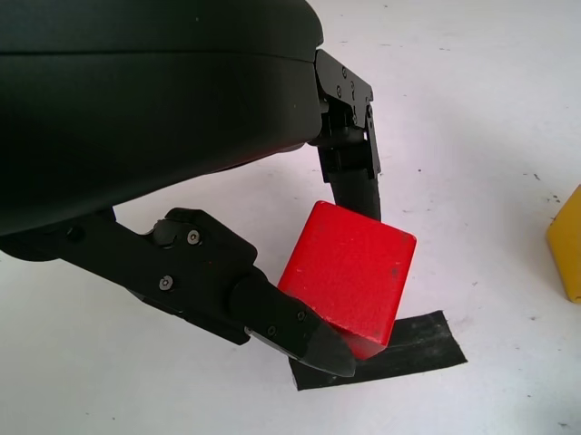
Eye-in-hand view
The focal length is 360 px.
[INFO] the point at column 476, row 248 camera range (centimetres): 24.1
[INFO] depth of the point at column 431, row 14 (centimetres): 42.5
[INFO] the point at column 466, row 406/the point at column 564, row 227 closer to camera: point at column 466, row 406
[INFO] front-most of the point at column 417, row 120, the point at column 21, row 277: point at column 21, row 277
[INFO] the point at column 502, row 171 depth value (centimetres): 28.3
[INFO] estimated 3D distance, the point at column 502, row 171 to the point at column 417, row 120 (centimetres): 8.3
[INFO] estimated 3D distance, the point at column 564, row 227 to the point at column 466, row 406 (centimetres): 13.1
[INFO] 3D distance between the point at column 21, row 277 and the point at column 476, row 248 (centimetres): 30.2
